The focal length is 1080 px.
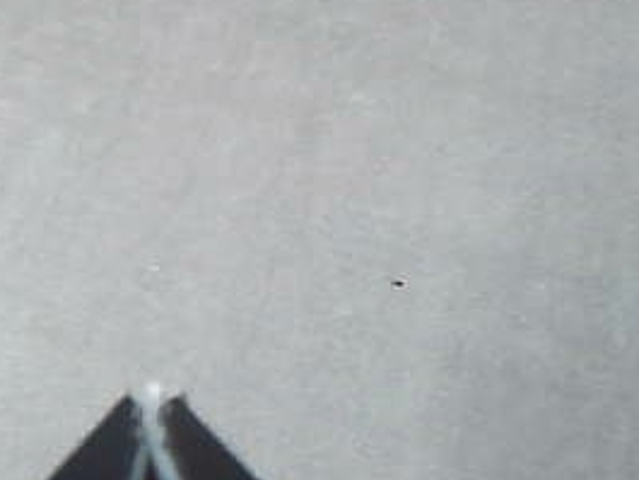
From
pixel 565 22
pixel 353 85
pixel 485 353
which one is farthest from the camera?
pixel 565 22

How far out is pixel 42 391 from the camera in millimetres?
454

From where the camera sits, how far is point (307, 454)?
46.3 cm

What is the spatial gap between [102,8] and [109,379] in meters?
0.212

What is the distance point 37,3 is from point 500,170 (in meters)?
0.253

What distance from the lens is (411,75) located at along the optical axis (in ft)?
1.896

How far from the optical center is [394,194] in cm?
53.7

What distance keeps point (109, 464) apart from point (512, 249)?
0.443 meters

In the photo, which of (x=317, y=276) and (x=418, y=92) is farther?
(x=418, y=92)

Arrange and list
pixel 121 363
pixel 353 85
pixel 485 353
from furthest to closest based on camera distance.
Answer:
1. pixel 353 85
2. pixel 485 353
3. pixel 121 363

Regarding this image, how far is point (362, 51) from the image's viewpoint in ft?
1.903

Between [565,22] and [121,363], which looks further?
[565,22]

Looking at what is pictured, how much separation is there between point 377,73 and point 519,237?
0.113 meters

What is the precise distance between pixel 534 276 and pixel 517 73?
12.1 cm

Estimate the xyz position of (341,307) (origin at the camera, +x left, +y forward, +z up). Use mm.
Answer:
(-10, 501, -31)

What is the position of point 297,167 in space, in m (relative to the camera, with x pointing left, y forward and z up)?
(0.011, 0.536, 0.036)

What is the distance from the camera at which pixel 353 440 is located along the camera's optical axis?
470 millimetres

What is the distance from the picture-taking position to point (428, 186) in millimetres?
543

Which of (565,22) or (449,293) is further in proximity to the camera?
(565,22)

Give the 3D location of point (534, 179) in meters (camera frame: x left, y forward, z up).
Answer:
(-0.104, 0.557, 0.030)

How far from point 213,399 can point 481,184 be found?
0.177 m

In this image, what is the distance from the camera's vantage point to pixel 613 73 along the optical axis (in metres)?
0.601

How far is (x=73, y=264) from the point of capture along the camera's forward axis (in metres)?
0.487
